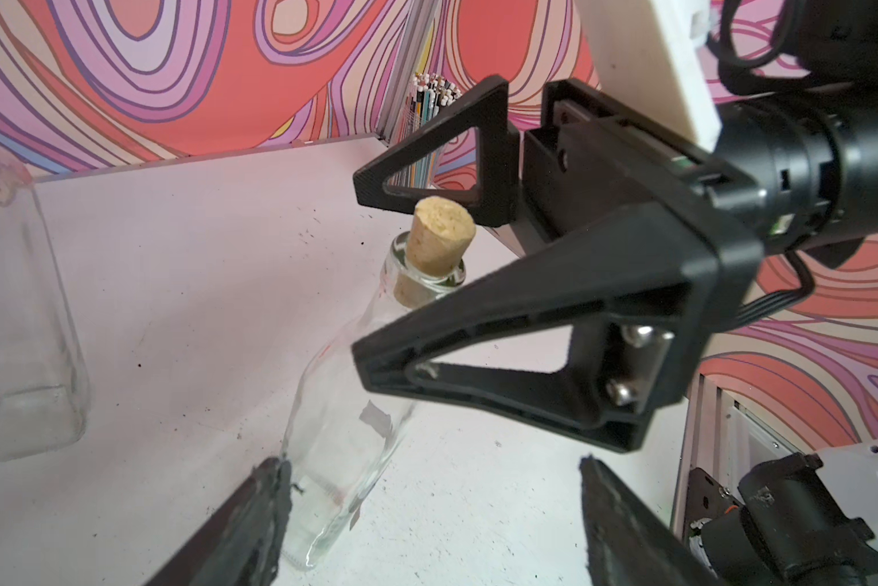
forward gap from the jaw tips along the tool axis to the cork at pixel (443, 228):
58 mm.
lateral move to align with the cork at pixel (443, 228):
5 mm to the right.
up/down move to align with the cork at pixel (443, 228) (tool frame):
39 mm up.
